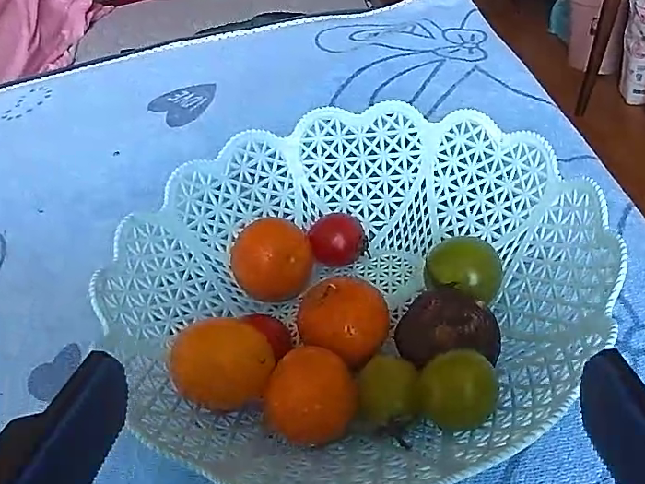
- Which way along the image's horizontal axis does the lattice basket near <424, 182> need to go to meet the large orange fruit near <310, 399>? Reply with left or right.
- left
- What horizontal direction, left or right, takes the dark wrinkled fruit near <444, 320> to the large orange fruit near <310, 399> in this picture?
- left
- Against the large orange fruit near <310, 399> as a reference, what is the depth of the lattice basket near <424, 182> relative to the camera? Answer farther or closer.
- farther
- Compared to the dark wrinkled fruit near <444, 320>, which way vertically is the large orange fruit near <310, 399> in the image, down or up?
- down
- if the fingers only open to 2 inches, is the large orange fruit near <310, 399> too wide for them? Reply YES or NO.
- NO
